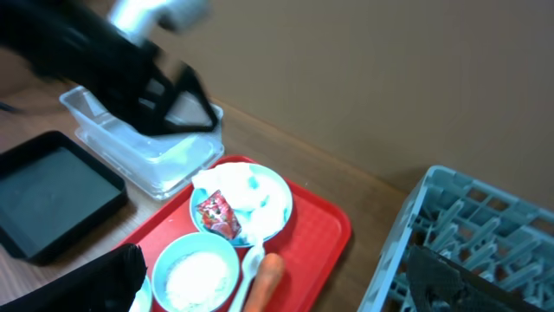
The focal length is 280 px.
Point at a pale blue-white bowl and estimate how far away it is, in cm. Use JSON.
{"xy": [260, 170], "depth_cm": 56.4}
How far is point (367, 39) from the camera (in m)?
0.44
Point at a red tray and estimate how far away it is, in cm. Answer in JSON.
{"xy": [310, 242], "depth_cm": 48.2}
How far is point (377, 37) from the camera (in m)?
0.43
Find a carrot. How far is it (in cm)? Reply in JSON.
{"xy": [272, 265], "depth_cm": 41.1}
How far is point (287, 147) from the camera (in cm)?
65.1
